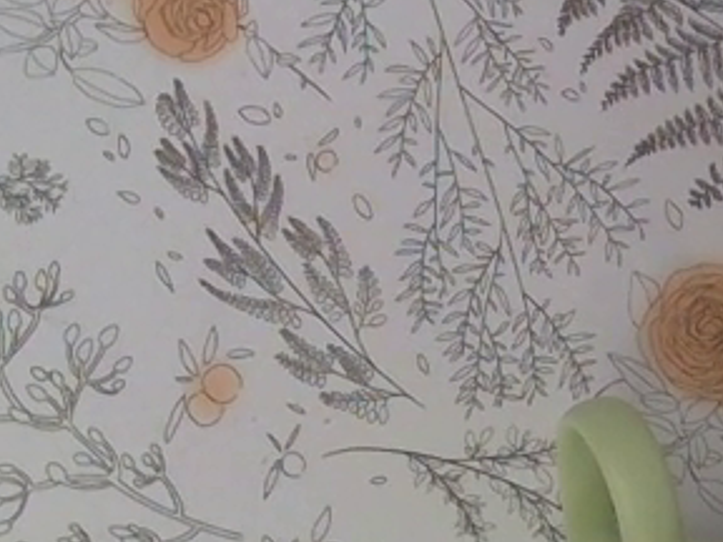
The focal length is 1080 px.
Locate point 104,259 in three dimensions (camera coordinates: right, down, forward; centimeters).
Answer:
(-6.8, -0.3, 30.7)

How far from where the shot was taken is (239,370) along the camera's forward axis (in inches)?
11.96

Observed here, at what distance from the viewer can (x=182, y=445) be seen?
302 mm

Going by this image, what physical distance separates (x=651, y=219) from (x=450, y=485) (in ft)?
0.312

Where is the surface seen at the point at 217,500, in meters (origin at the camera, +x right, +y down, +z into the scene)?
(-0.037, 0.061, 0.301)

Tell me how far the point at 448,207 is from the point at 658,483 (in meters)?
0.117

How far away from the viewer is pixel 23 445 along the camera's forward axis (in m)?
0.303

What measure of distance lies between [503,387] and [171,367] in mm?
90

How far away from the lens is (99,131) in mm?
310

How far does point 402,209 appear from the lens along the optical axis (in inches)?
12.09

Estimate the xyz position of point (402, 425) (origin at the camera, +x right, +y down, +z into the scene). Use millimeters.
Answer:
(13, 43, 302)

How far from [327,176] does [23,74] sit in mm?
87

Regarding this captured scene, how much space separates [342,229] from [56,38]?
3.71 inches

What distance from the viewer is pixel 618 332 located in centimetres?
30.3

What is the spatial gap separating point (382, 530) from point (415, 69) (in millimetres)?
130

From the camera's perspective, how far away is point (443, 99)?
310 millimetres

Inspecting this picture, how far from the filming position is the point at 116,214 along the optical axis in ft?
1.009

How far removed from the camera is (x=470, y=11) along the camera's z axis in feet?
1.023
